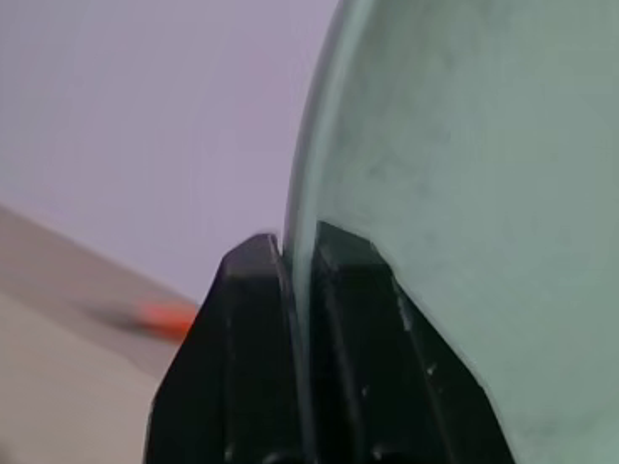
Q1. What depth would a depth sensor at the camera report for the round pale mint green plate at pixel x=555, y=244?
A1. About 0.128 m

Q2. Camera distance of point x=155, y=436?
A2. About 0.062 m

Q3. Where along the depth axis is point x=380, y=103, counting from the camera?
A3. About 0.102 m

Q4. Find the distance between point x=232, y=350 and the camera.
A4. About 0.068 m

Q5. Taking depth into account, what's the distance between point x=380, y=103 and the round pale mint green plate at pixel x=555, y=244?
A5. About 0.048 m

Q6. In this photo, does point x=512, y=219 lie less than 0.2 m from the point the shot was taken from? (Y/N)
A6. Y

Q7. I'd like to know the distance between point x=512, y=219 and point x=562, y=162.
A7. About 0.014 m

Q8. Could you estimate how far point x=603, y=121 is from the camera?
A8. About 0.126 m

